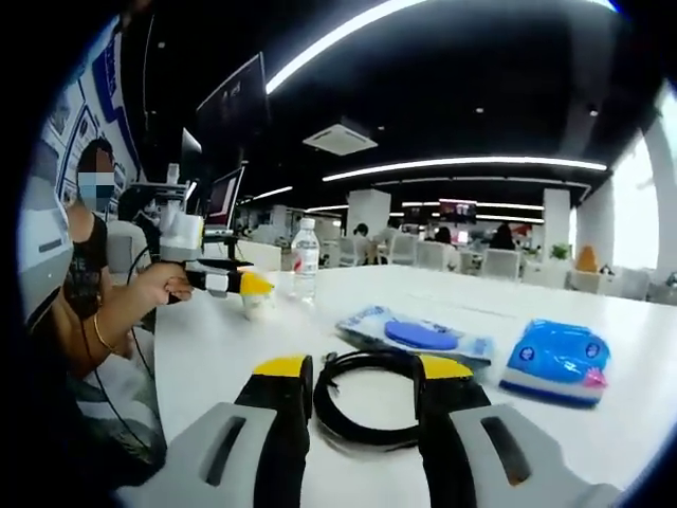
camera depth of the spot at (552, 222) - 3.89m
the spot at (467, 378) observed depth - 0.08m
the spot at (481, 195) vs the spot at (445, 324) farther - The spot at (481, 195)
